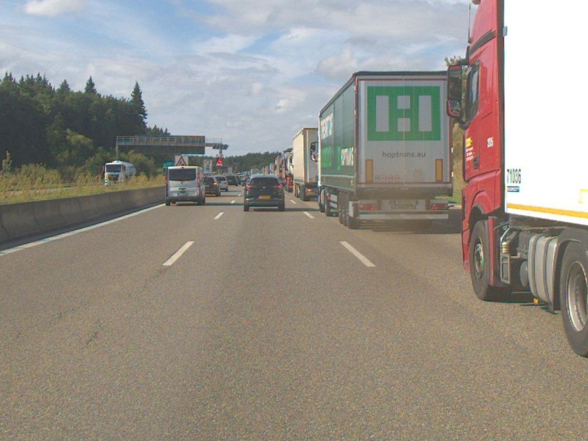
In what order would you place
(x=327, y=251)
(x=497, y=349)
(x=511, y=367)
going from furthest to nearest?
1. (x=327, y=251)
2. (x=497, y=349)
3. (x=511, y=367)

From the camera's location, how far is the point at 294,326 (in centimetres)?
973

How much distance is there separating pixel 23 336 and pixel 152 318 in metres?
1.57

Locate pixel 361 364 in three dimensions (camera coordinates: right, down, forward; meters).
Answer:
(0.55, 1.12, 7.82)

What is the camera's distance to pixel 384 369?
7.64 metres

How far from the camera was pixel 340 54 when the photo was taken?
24.5 metres

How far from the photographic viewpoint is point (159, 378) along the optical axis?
23.8 feet

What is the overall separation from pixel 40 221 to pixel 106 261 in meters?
11.3

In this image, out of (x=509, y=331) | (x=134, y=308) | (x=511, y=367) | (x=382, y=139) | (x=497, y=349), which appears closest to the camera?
(x=511, y=367)

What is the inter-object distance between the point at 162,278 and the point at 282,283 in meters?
1.95

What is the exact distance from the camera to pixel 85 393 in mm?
6798

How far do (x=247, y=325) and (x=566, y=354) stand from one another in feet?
10.6

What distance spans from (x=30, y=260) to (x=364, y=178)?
385 inches

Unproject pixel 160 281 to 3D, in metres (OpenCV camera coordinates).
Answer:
(-1.98, 0.86, 14.11)

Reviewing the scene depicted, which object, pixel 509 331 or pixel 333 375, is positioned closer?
pixel 333 375

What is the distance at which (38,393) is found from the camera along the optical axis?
674 cm

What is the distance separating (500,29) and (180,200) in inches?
1525

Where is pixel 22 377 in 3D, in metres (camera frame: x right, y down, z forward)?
(-2.10, 1.15, 7.34)

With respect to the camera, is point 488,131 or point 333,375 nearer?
point 333,375

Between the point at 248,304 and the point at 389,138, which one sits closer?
the point at 248,304

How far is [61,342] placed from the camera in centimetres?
880

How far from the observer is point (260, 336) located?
9.18 m

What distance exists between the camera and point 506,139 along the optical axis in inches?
427
